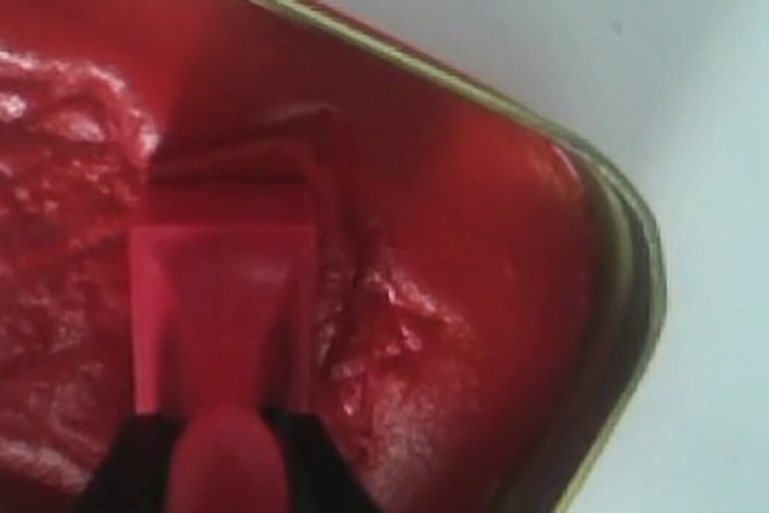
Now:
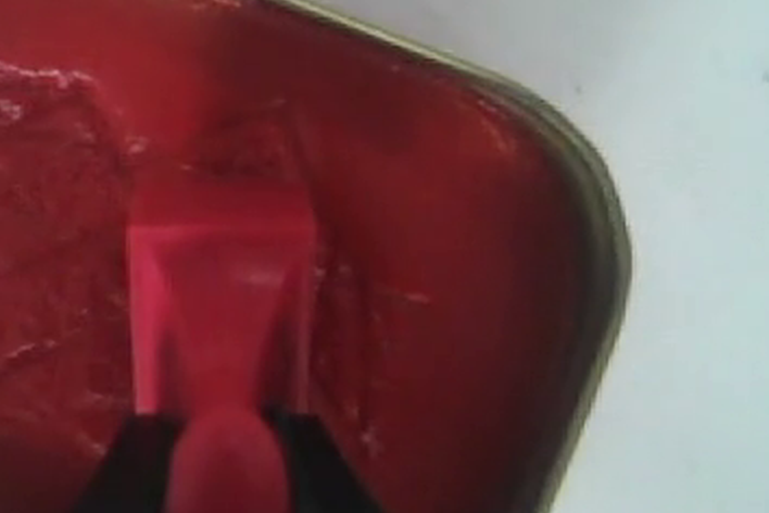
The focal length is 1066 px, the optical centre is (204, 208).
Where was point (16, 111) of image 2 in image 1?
[17, 109]
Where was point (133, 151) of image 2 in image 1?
[144, 154]
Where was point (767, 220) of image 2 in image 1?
out of view
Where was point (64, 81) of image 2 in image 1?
[71, 79]
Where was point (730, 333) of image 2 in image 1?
out of view
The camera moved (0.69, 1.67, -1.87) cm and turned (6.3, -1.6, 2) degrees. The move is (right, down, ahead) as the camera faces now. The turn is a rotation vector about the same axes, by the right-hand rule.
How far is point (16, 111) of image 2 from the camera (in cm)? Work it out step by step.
In image 1: (17, 109)
Lens distortion: small
With the camera's turn undone = (17, 109) rotated by (-6.3, 1.6, -2) degrees = (47, 233)
Disparity in y = 233 − 111 = 122 px
Pixels from centre = 233 − 208 = 25 px
Depth = (focal length × move down − pixels from centre × move ahead) ÷ disparity = (1066 × 1.67 − 25 × (-1.87)) ÷ 122 = (1780.22 − (-46.75)) ÷ 122 = 1826.97 ÷ 122 = 15.0 cm
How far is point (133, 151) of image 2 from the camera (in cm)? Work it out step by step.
In image 1: (144, 154)
Lens distortion: small
With the camera's turn undone = (144, 154) rotated by (-6.3, 1.6, -2) degrees = (174, 273)
Disparity in y = 273 − 151 = 122 px
Pixels from centre = 273 − 208 = 65 px
Depth = (focal length × move down − pixels from centre × move ahead) ÷ disparity = (1066 × 1.67 − 65 × (-1.87)) ÷ 122 = (1780.22 − (-121.55)) ÷ 122 = 1901.77 ÷ 122 = 15.6 cm
